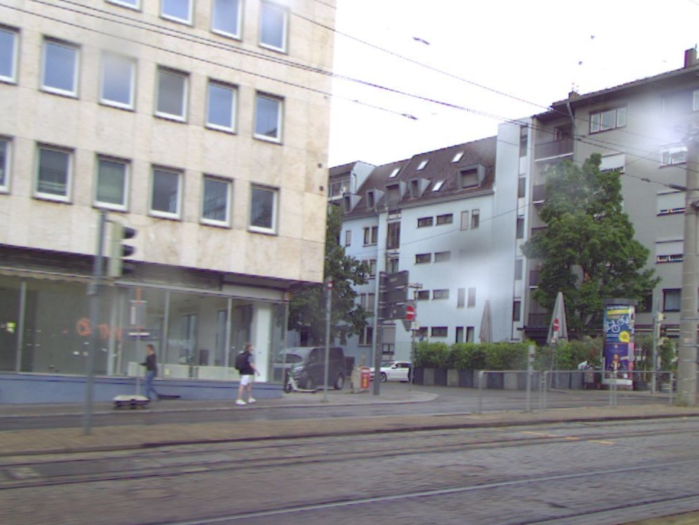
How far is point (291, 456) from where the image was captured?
9241mm

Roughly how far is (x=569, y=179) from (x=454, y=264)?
1415cm

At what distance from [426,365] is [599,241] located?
1175 centimetres

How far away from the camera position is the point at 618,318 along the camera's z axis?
35813 mm

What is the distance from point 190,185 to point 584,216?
23.8 metres

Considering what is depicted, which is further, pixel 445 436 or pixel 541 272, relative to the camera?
pixel 541 272

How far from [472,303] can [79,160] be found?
36579 mm

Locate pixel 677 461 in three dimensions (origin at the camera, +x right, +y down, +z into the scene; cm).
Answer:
(402, 234, 915)

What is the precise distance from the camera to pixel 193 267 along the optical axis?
914 inches

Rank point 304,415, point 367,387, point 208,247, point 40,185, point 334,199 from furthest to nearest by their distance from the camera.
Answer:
point 334,199 → point 367,387 → point 208,247 → point 40,185 → point 304,415

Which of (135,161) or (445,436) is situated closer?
(445,436)

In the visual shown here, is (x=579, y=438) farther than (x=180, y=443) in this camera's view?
Yes

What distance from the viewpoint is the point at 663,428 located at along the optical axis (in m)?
13.1

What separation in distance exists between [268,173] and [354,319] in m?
34.7

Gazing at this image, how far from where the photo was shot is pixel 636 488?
7.45 m

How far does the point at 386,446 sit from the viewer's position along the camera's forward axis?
10.2 m

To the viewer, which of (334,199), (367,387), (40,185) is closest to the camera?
(40,185)

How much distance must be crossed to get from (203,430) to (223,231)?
39.7 feet

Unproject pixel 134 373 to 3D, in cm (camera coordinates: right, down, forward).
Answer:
(-561, 277, 1934)

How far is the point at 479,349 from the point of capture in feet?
125

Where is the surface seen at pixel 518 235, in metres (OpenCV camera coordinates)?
(11.27, -1.66, 51.00)

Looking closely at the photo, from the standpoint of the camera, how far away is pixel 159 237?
21.7 m

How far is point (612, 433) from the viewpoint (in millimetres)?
11962
